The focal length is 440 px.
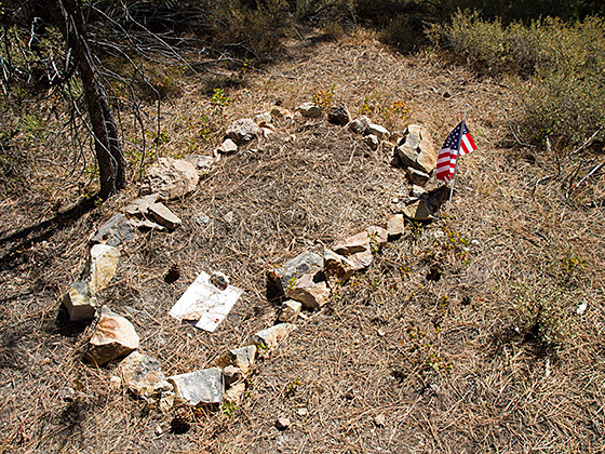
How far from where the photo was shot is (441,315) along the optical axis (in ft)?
11.3

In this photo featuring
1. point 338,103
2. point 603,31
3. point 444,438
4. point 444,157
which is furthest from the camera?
point 603,31

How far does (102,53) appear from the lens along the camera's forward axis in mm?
6123

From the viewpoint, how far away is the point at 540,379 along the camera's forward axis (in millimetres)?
3064

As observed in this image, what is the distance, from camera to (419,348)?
3248mm

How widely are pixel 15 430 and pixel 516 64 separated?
729 cm

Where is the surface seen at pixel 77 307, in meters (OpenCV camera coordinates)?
(-1.64, 0.59, 3.24)

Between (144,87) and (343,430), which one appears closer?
(343,430)

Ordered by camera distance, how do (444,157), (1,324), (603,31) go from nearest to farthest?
(1,324)
(444,157)
(603,31)

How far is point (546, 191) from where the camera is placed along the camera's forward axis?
4507mm

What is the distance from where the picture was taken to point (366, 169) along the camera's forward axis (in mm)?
4559

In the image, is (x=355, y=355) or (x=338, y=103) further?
(x=338, y=103)

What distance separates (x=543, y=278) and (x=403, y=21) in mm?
5773

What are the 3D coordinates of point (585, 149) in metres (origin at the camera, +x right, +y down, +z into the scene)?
(3.21, -0.88, 5.03)

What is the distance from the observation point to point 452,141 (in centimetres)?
407

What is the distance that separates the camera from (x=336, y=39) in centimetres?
746

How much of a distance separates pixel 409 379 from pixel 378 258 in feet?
3.58

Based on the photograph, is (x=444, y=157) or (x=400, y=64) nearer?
(x=444, y=157)

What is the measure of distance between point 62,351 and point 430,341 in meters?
2.68

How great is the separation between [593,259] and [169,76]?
5.53 metres

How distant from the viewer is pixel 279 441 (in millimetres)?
2790

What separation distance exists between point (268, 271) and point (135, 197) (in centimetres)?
160

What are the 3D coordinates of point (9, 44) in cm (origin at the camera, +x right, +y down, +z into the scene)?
(-213, -132, 324)
